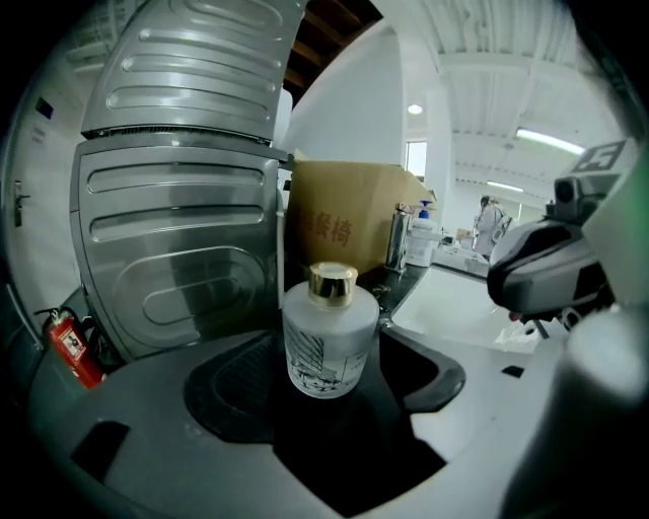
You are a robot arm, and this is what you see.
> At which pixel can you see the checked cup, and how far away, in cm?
Not found.
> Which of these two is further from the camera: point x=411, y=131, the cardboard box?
point x=411, y=131
